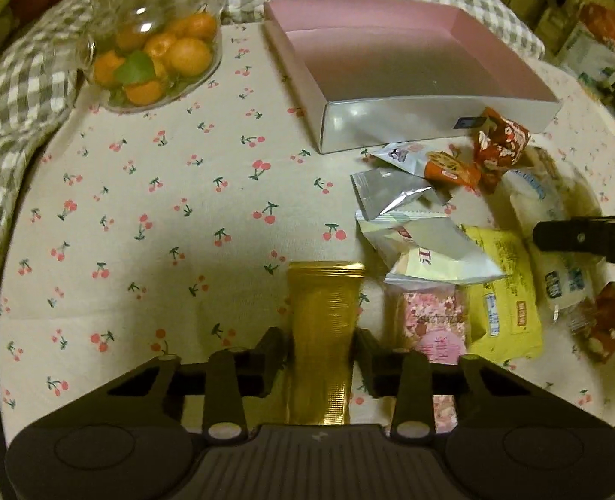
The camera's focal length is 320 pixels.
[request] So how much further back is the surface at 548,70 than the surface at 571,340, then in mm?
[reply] roughly 179 mm
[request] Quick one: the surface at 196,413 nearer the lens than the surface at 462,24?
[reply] yes
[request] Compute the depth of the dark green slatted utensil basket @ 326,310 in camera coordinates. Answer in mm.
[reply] no dark green slatted utensil basket in view
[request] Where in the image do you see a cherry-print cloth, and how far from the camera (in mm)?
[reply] 149,211, 194 mm
